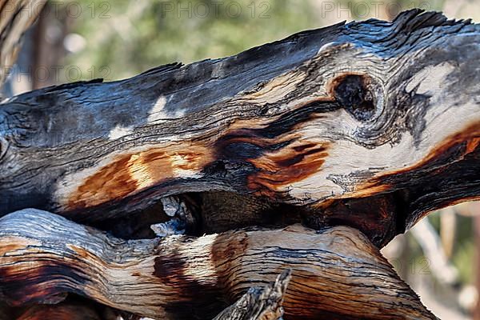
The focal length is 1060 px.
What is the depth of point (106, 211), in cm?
127.7
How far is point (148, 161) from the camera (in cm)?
121.9
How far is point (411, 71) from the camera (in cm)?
105.3
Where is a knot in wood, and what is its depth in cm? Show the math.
Pixel: (355, 95)
Opposite edges: (341, 76), (371, 118)
Size in the image = √((371 − 341)² + (118 − 76)²) = 52 px
Actual size ≈ 5.3 cm
Depth = focal length × actual size / size in the image = 1060 × 5.3 / 52 = 108.0 cm
